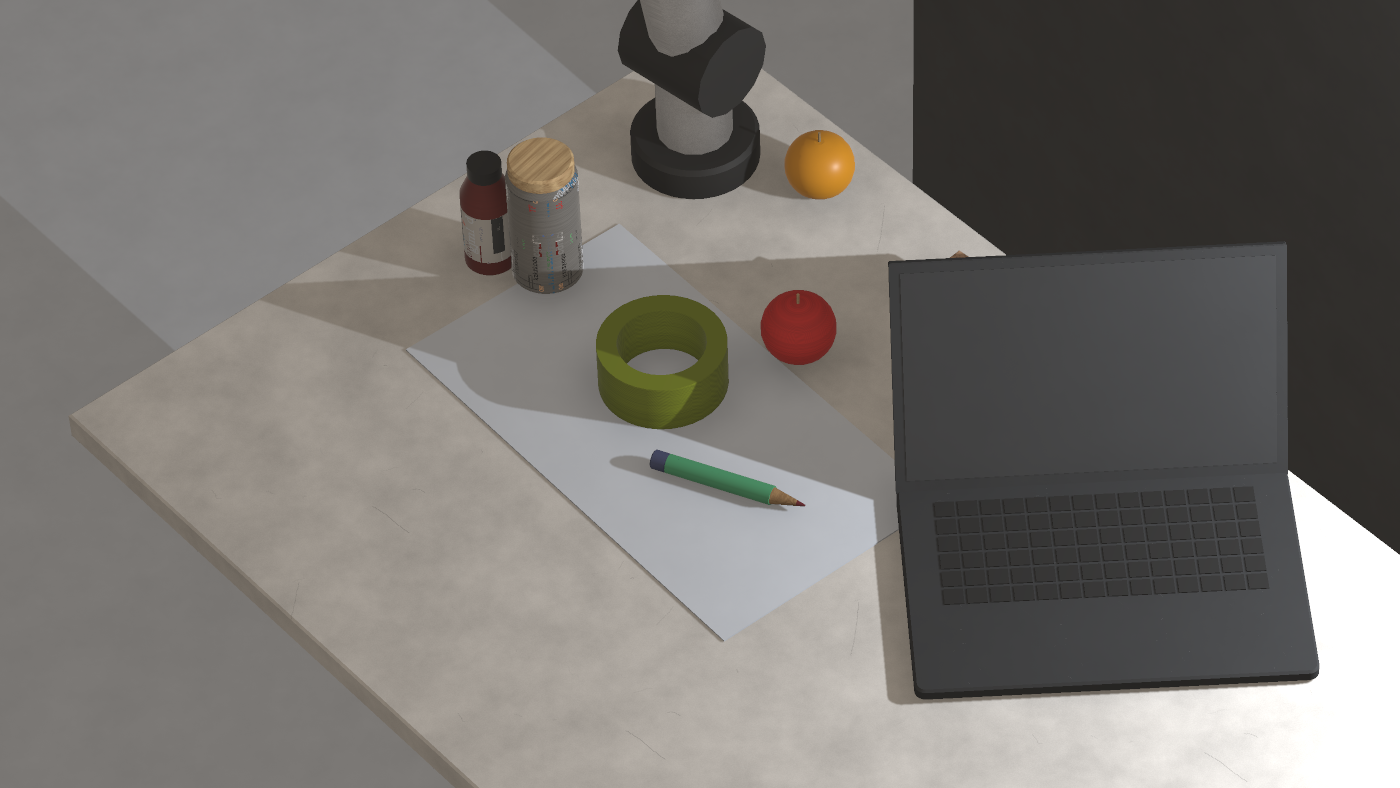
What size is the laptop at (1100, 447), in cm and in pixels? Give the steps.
Real size ~ 36.0 cm
Edges: (1090, 251), (1113, 689)
Apparent size = sqrt((1113 - 1090)**2 + (689 - 251)**2) = 439 px
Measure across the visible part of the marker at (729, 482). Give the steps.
Real size ~ 13.5 cm
Edges: (651, 458), (804, 505)
Apparent size = sqrt((804 - 651)**2 + (505 - 458)**2) = 160 px
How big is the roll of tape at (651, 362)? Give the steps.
Real size ~ 10.9 cm
Edges: (597, 362), (727, 362)
Apparent size = 727 - 597 = 130 px
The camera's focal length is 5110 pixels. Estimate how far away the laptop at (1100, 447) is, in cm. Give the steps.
Distance from the camera = focal length * real size / apparent size = 5110 * 36.0 / 439 = 419.0 cm
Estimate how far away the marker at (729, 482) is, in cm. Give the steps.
Distance from the camera = focal length * real size / apparent size = 5110 * 13.5 / 160 = 431.2 cm
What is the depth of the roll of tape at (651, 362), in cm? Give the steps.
Distance from the camera = focal length * real size / apparent size = 5110 * 10.9 / 130 = 428.5 cm
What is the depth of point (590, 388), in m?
4.322
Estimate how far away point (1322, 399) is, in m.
4.651
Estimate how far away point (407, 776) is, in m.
4.867
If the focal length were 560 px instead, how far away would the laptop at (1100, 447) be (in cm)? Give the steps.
Distance from the camera = focal length * real size / apparent size = 560 * 36.0 / 439 = 45.9 cm
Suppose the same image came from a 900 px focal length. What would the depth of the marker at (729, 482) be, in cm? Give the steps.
Distance from the camera = focal length * real size / apparent size = 900 * 13.5 / 160 = 75.9 cm
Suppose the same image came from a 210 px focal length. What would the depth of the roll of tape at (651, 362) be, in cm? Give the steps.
Distance from the camera = focal length * real size / apparent size = 210 * 10.9 / 130 = 17.6 cm
